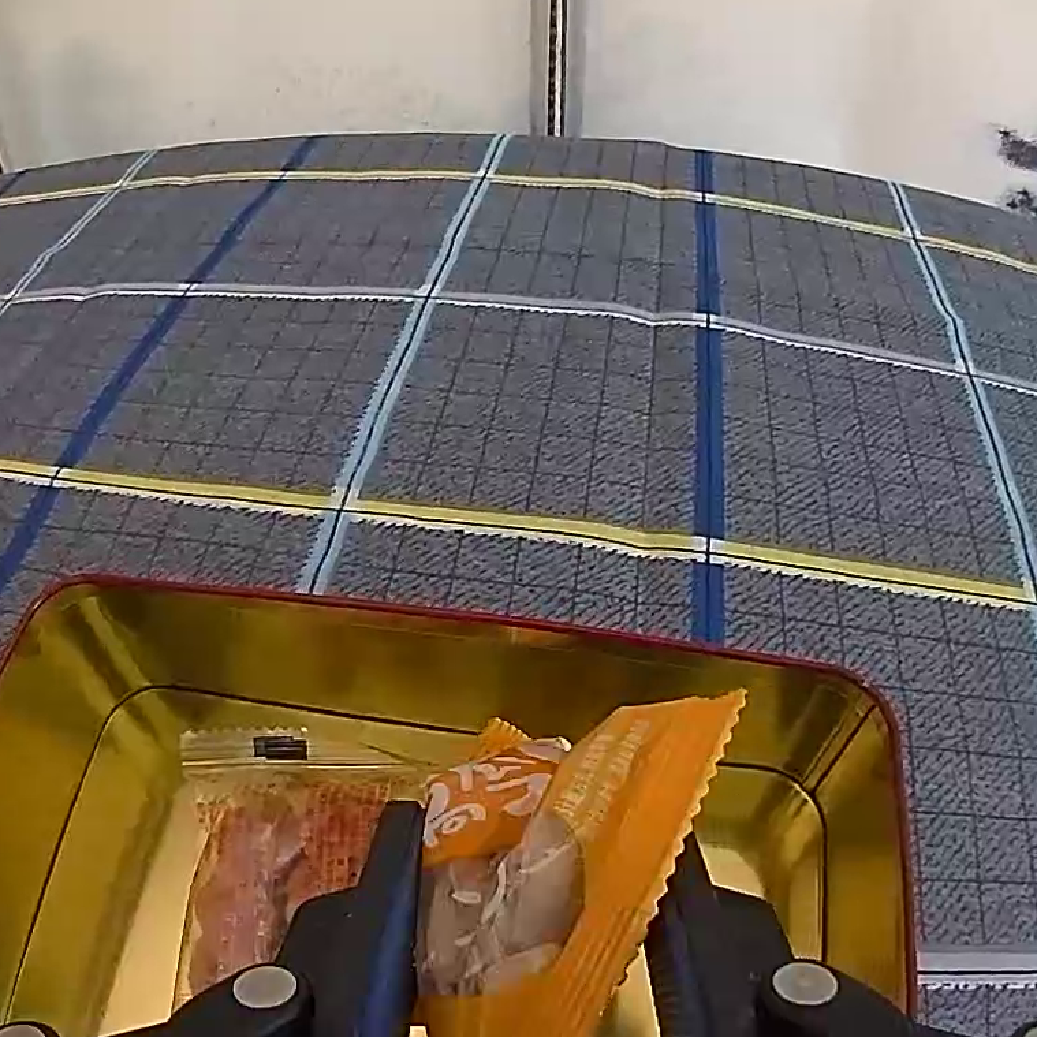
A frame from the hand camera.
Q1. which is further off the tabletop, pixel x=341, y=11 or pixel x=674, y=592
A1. Pixel x=341, y=11 is higher.

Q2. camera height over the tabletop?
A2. The camera is at 17.7 cm.

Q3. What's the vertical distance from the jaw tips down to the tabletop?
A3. I'd estimate 5.1 cm.

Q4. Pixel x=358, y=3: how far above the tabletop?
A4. Its height is 4.3 cm.

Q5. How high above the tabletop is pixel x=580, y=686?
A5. Its height is 3.9 cm.

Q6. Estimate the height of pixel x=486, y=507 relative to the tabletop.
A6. It's 0.0 cm up.

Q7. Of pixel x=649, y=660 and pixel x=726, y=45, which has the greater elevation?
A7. It's pixel x=649, y=660.

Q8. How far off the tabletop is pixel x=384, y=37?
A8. Its height is 1.6 cm.

